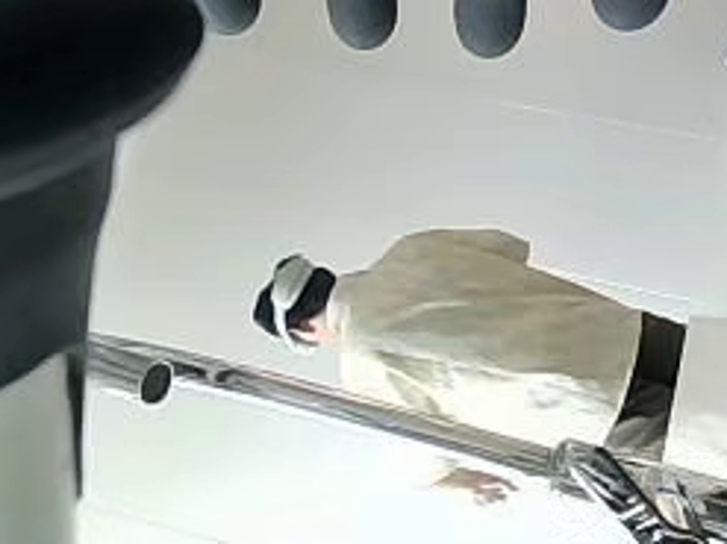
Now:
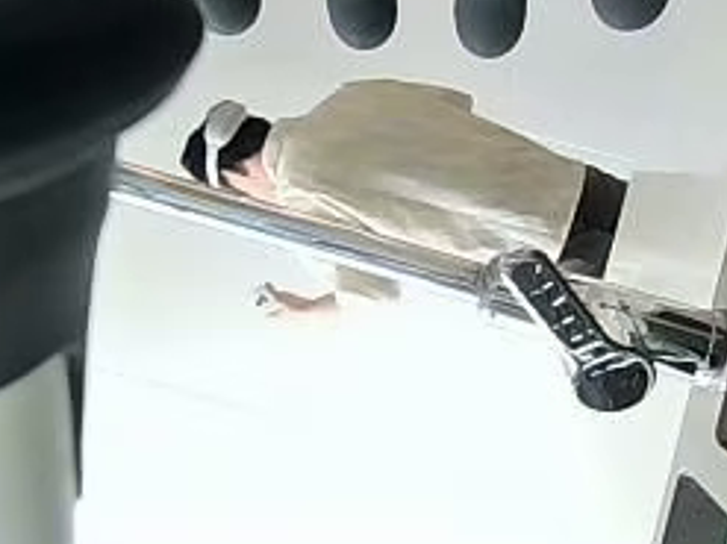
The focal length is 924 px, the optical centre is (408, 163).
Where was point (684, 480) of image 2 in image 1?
out of view
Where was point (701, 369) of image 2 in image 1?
out of view
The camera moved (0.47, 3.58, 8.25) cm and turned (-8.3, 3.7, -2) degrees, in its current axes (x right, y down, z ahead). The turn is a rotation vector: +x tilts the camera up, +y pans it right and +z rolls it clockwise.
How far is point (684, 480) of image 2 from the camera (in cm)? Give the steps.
In image 1: out of view, so can't triangulate
Estimated depth ≈ 48.9 cm
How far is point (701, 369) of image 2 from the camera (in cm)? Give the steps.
In image 1: out of view, so can't triangulate
Estimated depth ≈ 46.3 cm
